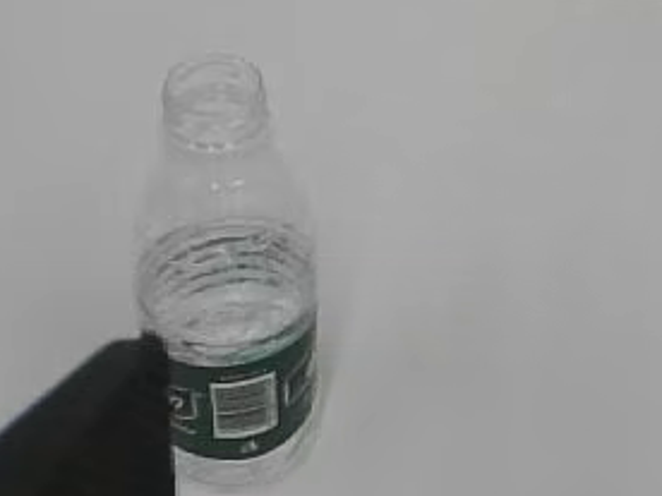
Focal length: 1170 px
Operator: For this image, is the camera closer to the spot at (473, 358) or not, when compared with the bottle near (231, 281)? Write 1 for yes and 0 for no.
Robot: 0
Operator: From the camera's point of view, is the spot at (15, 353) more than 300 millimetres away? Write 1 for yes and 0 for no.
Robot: 1
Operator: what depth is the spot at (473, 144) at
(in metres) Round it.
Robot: approx. 0.58 metres
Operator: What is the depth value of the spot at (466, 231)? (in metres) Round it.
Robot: approx. 0.54 metres
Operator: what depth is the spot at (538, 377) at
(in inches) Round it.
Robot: approx. 19 inches
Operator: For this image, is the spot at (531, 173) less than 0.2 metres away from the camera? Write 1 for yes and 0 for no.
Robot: 0
